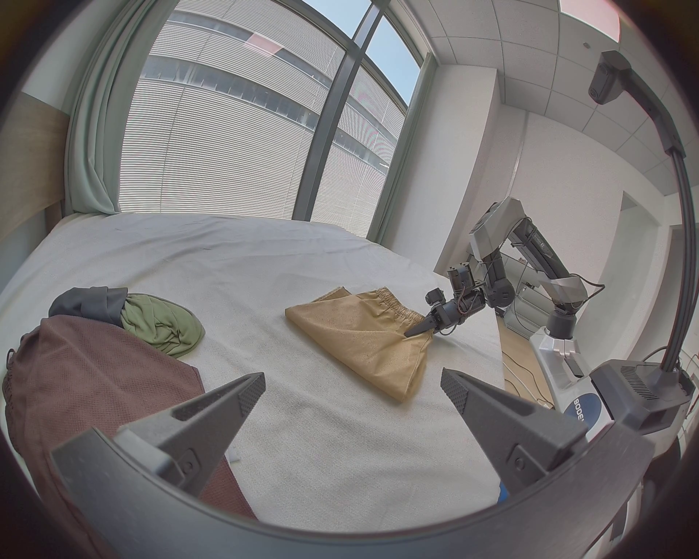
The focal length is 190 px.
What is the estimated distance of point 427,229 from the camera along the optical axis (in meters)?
2.008

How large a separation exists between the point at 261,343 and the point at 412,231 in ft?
6.974

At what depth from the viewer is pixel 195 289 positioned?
323mm

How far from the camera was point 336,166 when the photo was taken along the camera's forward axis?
1523 millimetres

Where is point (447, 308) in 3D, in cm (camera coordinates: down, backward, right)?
(6.3, -39.0, 21.9)

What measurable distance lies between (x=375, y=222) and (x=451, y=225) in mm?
862

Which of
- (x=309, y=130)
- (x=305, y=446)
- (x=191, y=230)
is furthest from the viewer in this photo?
(x=309, y=130)

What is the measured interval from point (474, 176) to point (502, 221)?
2090 mm

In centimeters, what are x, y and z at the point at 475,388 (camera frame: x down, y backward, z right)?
(4.7, -6.6, 5.5)

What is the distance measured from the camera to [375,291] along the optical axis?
18.70 inches

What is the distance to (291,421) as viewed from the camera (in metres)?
0.186

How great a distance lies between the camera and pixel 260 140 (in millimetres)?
1023

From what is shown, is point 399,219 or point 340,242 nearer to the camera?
point 340,242

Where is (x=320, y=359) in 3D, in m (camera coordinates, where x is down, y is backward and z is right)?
(0.129, -0.292, -0.047)

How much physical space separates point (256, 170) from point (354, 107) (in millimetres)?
1057

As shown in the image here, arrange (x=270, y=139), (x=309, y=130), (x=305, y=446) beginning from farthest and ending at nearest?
(x=309, y=130), (x=270, y=139), (x=305, y=446)

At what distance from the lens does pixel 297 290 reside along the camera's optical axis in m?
0.461

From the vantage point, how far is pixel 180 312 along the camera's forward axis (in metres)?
0.226

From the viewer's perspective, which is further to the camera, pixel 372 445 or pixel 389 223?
pixel 389 223

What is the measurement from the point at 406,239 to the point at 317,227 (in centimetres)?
120.1

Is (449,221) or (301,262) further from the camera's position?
(449,221)

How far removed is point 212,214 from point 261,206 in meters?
0.435

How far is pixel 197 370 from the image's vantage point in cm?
18.8
